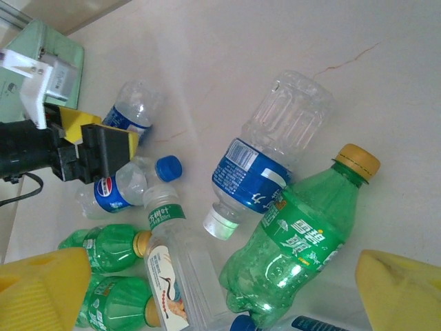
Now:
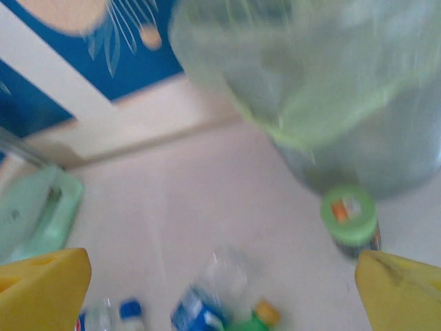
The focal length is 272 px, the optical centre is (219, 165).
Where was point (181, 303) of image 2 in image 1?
[226, 161]
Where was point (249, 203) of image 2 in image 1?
[315, 23]
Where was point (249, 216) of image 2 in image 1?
[315, 41]
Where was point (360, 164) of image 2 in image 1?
out of view
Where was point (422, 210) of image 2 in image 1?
out of view
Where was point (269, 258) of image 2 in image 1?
[351, 95]
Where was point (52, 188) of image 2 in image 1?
[42, 48]
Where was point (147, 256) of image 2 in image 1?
[172, 116]
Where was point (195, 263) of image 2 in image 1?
[237, 116]
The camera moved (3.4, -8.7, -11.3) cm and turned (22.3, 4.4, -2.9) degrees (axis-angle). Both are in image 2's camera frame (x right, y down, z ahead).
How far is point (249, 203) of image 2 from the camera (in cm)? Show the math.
Same point in image 1: (315, 23)
Lens distortion: small
Without the rotation = (315, 23) rotated by (-22.3, -4.4, 2.9) degrees = (287, 145)
Parallax in y = 145 - 203 = -58 px
Pixels from centre = 145 - 165 = -20 px
Depth = (focal length · move down - pixels from centre · move ahead) / parallax = (272 · (-8.7) - (-20) · (-11.3)) / (-58) = (-2366.4 - 226) / (-58) = -2592.4 / (-58) = 44.7 cm
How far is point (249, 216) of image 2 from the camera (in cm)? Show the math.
Same point in image 1: (315, 41)
Lens distortion: small
Without the rotation = (315, 41) rotated by (-22.3, -4.4, 2.9) degrees = (288, 160)
Parallax in y = 160 - 216 = -56 px
Pixels from centre = 160 - 165 = -5 px
Depth = (focal length · move down - pixels from centre · move ahead) / parallax = (272 · (-8.7) - (-5) · (-11.3)) / (-56) = (-2366.4 - 56.5) / (-56) = -2422.9 / (-56) = 43.3 cm
